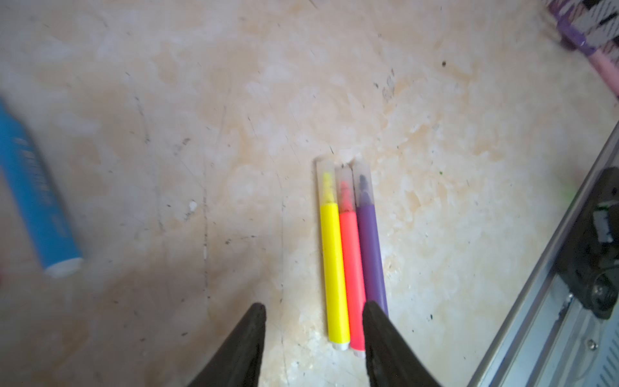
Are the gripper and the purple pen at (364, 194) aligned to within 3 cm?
no
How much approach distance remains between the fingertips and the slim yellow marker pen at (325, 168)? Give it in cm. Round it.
About 11 cm, forward only.
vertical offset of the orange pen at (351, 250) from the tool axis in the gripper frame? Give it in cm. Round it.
The TCP, moving up or down in the gripper frame to center on the orange pen at (351, 250), needs to go 3 cm down.
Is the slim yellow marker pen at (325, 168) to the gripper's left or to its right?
Right, as far as I can tell.
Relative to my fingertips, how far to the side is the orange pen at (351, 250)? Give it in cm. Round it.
Estimate: 3 cm to the right.
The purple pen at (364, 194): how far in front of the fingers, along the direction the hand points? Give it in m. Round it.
Roughly 0.10 m.
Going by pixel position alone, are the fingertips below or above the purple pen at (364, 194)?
The fingertips appear below the purple pen at (364, 194) in the picture.
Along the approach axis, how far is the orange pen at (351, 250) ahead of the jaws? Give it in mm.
That'd be 70 mm.
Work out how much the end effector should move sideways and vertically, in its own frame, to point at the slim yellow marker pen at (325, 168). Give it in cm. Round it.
It's 1 cm to the right and 2 cm up in the gripper's frame.
